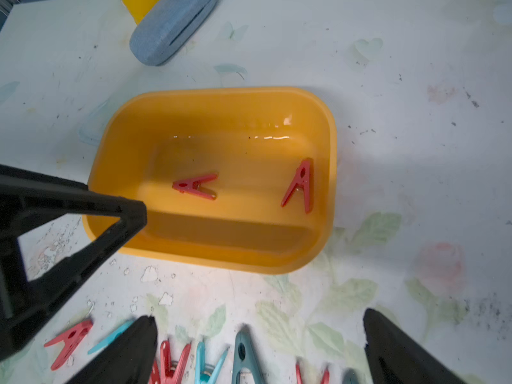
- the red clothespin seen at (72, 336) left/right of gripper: left
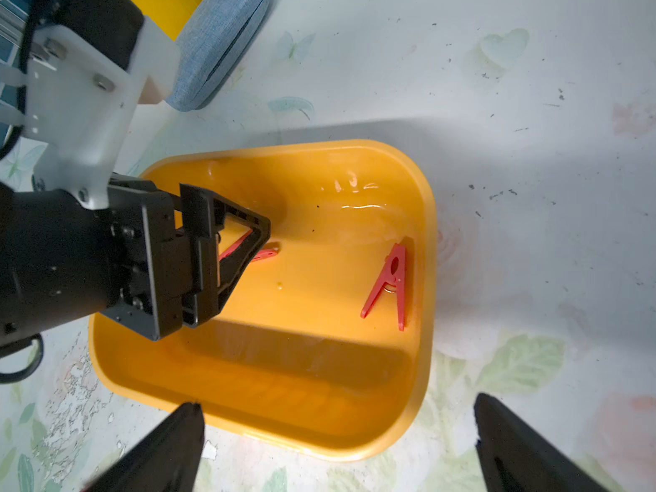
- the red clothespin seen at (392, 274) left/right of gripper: right
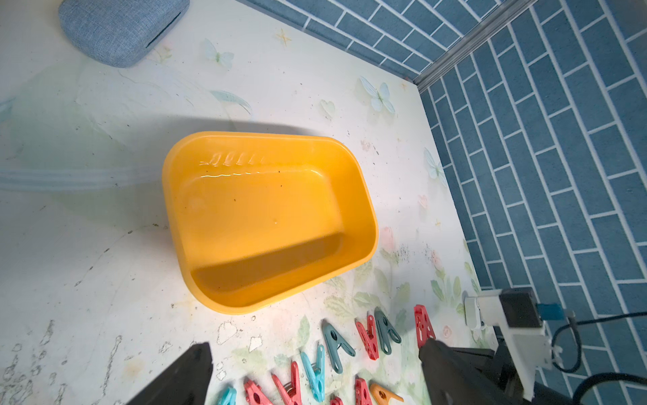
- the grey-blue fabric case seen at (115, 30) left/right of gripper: left
